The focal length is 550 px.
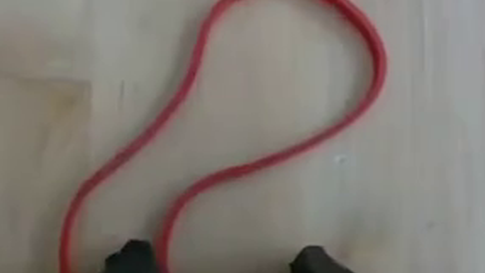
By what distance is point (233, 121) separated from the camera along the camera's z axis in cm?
10.8

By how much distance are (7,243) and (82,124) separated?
0.026m

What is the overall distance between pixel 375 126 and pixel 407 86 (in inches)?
0.45

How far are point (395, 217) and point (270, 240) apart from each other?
2.6 centimetres

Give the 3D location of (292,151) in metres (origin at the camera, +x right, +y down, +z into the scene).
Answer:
(0.009, 0.003, 0.108)

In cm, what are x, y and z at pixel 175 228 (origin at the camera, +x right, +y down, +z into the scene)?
(-1.3, 1.7, 10.1)

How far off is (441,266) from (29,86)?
0.285 ft

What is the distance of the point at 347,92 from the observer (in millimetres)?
115

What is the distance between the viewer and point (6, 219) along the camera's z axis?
0.307 feet

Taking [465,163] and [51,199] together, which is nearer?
[51,199]

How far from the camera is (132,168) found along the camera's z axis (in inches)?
3.99

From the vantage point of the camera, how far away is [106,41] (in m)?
0.106

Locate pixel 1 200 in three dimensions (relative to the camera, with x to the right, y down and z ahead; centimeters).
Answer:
(-4.3, 1.1, 9.4)

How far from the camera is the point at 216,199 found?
0.104 meters

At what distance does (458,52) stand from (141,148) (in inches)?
2.74

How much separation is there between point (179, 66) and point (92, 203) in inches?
1.23

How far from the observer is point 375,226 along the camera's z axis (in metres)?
0.110

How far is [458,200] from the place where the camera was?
11.5 cm

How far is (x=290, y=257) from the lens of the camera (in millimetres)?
104
